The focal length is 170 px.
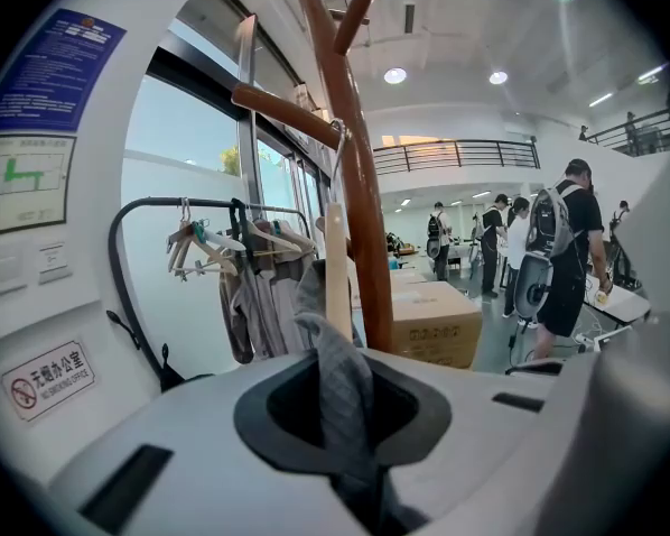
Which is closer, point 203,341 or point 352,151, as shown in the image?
point 352,151

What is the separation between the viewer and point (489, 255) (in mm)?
2816

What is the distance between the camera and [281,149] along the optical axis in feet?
5.145

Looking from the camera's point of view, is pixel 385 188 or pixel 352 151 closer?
pixel 352 151

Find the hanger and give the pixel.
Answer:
[336, 264]

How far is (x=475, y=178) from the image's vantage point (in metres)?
3.770

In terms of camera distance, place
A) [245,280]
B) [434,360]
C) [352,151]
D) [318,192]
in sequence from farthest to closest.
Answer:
1. [318,192]
2. [245,280]
3. [434,360]
4. [352,151]

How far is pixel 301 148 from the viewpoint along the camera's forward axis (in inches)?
74.45

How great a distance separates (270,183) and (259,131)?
19.35 inches

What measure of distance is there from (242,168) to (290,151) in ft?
2.833

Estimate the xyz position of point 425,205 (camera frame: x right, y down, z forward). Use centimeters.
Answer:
(301.1, -208.3, 507.4)

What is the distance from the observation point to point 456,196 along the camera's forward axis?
15.106ft

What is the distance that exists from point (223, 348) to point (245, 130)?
154.2cm

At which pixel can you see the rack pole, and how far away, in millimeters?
(363,219), 140 millimeters

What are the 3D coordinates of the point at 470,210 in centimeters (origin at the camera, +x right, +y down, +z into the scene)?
(474.9, -203.5, 485.1)

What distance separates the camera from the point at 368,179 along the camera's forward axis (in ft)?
0.431

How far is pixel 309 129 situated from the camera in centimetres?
11.4

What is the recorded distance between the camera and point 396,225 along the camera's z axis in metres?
5.457

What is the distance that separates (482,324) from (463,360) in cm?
16.1
